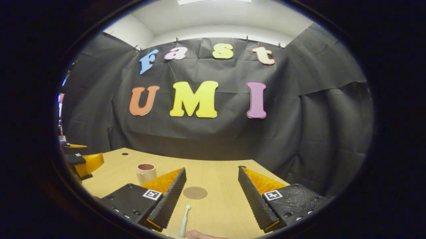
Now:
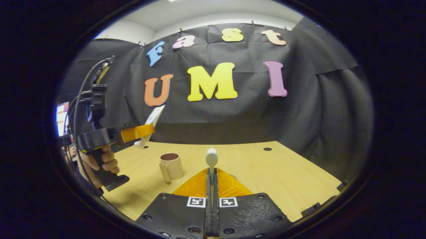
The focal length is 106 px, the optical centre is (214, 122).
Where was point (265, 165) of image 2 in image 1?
[236, 183]
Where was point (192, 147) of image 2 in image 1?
[170, 160]
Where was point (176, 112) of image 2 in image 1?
[158, 125]
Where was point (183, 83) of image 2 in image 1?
[167, 97]
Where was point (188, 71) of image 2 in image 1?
[174, 85]
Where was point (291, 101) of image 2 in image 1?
[270, 122]
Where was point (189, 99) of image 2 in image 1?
[171, 113]
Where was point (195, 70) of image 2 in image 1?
[180, 86]
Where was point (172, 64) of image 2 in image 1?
[160, 75]
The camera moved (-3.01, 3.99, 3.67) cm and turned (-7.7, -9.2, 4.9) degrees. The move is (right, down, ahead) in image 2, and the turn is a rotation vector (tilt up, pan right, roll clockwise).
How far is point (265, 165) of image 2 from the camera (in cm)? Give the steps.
Match in image 1: (236, 183)
Lens distortion: too large to triangulate
Estimated depth: about 40.7 cm
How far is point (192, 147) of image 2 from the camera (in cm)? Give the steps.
Match in image 1: (170, 160)
Lens distortion: too large to triangulate
Estimated depth: about 71.5 cm
